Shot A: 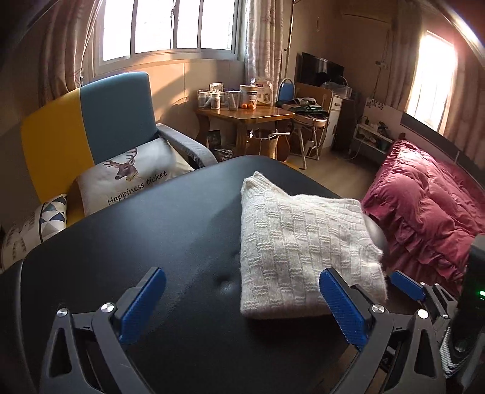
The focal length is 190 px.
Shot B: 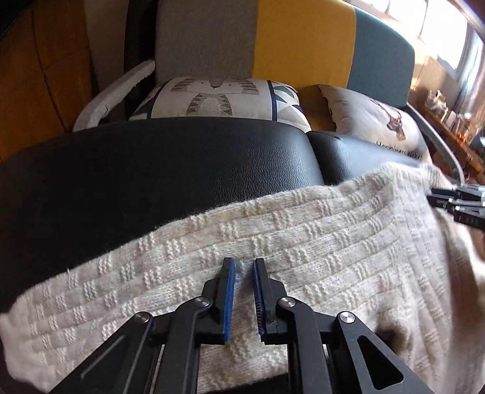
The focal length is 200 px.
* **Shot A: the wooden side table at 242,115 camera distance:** 38.8 in
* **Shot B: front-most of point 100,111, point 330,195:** point 330,195
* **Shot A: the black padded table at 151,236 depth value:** 13.6 in
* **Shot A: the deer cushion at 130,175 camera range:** 25.8 in
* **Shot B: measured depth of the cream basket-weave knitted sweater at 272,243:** 5.0 in
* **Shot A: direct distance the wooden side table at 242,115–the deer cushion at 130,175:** 27.7 in
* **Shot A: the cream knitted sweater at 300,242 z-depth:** 10.2 in
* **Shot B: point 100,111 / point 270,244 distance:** 18.8 in
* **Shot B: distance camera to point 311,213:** 5.5 in
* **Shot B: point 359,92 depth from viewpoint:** 24.5 in
